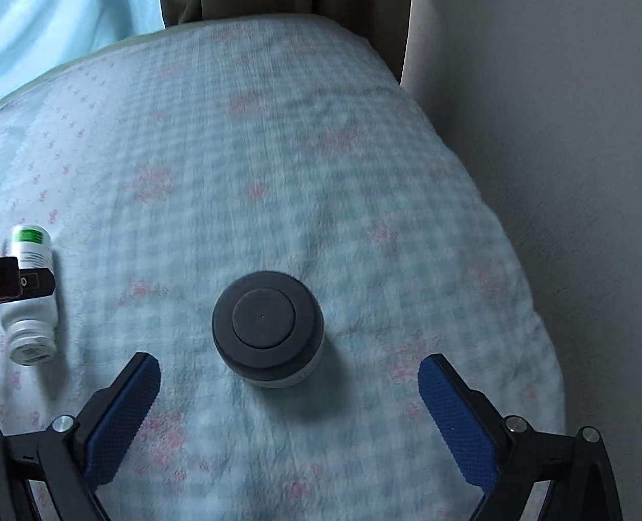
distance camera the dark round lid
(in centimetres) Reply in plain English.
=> Roughly 13.3 cm from the viewpoint.
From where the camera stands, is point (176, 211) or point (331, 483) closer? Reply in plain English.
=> Point (331, 483), it seems.
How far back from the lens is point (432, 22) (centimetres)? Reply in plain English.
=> 41.7 cm from the camera.
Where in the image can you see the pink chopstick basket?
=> I don't see the pink chopstick basket anywhere in the frame.
